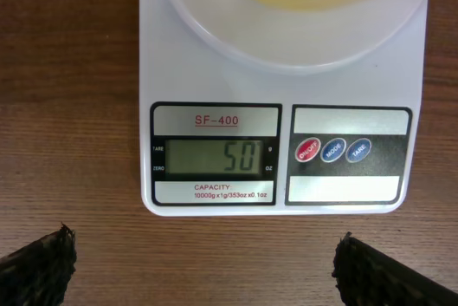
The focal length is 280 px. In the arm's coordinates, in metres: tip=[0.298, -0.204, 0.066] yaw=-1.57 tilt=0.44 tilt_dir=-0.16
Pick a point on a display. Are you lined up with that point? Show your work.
Display: at (195, 157)
Spot straight below the gripper: (200, 208)
Offset right in the image ≈ -0.003 m
Offset up in the image ≈ 0.029 m
Image right, in the arm's axes = (cos(yaw), sin(yaw)) = (cos(-1.57), sin(-1.57)) = (0.001, -1.000)
Image up, in the arm's axes = (-sin(yaw), cos(yaw)) = (1.000, 0.001)
Move = offset right × image right + offset up × image up = -0.003 × (0.001, -1.000) + 0.029 × (1.000, 0.001) = (0.029, 0.003) m
New position = tip + move = (0.298, -0.204) + (0.029, 0.003) = (0.327, -0.201) m
Distance to move = √(0.029² + 0.003²) = 0.029 m
Lined up (within 0.02 m)? 0.029 ≥ 0.02, so no
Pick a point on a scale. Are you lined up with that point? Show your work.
Scale: at (281, 86)
Spot straight below the gripper: (200, 208)
Offset right in the image ≈ 0.042 m
Offset up in the image ≈ 0.066 m
Image right, in the arm's axes = (cos(yaw), sin(yaw)) = (cos(-1.57), sin(-1.57)) = (0.001, -1.000)
Image up, in the arm's axes = (-sin(yaw), cos(yaw)) = (1.000, 0.001)
Move = offset right × image right + offset up × image up = 0.042 × (0.001, -1.000) + 0.066 × (1.000, 0.001) = (0.066, -0.042) m
New position = tip + move = (0.298, -0.204) + (0.066, -0.042) = (0.364, -0.246) m
Distance to move = √(0.066² + (-0.042)²) = 0.078 m
Lined up (within 0.02 m)? 0.078 ≥ 0.02, so no
